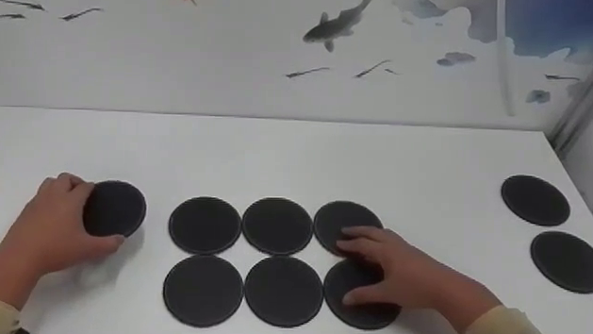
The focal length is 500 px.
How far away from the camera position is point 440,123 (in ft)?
3.289

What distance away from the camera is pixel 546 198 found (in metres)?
0.886

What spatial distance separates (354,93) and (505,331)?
0.504 meters

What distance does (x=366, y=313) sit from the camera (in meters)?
0.683

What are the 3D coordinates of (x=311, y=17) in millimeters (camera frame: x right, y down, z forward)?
(22, -242, 831)

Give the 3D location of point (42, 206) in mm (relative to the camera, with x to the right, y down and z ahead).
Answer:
(-316, 50, 595)

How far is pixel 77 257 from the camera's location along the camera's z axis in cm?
58.5

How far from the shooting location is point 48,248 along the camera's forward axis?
55.6 cm

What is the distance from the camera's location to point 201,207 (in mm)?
775

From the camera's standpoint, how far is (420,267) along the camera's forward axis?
63.6 cm

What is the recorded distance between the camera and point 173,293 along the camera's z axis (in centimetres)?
66.4

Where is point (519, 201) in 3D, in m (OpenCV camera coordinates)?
(0.370, 0.059, 0.875)

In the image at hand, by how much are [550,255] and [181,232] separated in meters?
0.565

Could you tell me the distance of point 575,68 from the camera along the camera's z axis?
3.109 feet

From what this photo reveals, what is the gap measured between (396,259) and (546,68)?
517 mm
